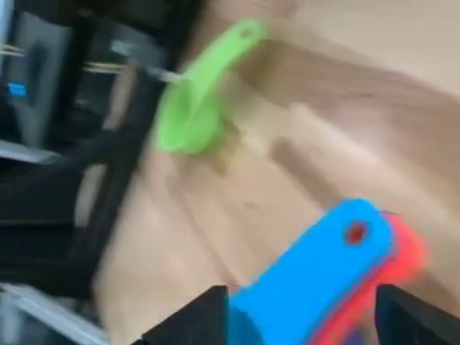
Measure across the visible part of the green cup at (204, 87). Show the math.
Actual span ≈ 10.9 cm
Opposite edges: (176, 152), (230, 28)
Apparent span = √((230 − 176)² + (152 − 28)²) = 135 px
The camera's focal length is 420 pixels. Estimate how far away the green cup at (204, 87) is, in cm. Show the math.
Distance = focal length × actual span / apparent span = 420 × 10.9 / 135 = 33.9 cm
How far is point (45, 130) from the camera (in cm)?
77.4
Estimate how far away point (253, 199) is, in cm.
31.0
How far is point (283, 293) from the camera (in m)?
0.174
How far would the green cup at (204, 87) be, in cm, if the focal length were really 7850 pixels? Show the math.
Distance = focal length × actual span / apparent span = 7850 × 10.9 / 135 = 633.8 cm
